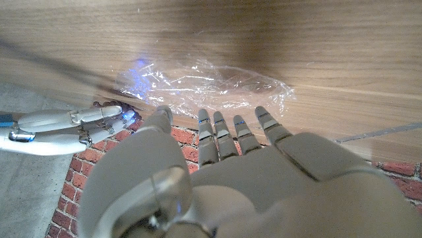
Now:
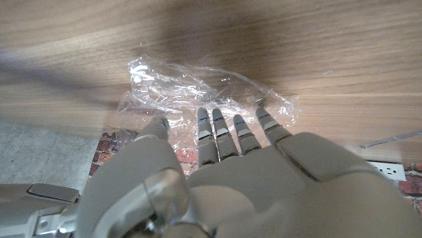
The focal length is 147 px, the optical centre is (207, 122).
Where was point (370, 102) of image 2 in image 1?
[346, 97]
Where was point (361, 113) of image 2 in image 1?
[337, 107]
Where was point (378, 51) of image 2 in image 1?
[353, 49]
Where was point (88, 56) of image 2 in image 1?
[83, 15]
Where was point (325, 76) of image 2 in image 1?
[308, 67]
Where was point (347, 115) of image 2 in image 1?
[326, 108]
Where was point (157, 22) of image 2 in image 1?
out of view
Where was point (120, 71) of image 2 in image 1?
[116, 36]
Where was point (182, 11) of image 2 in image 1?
out of view
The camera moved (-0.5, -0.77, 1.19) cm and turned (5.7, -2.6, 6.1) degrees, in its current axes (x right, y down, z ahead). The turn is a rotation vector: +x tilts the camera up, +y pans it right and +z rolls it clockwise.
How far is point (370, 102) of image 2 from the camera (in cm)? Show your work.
Match in image 1: (346, 97)
Lens distortion: small
Corrected for the turn = (346, 97) rotated by (-5.7, 2.6, -6.1) degrees = (354, 96)
Disparity in x = 354 − 370 = -16 px
Pixels from centre = 354 − 207 = 147 px
Depth = (focal length × move right − pixels from centre × move ahead) ÷ disparity = (147 × (-0.5) − 147 × 1.19) ÷ (-16) = (-73.5 − 174.93) ÷ (-16) = -248.43 ÷ (-16) = 15.5 cm
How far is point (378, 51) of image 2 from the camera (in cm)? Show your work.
Match in image 1: (353, 49)
Lens distortion: small, but non-square pixels can throw off triangulation
Depth by eye ≈ 9.4 cm
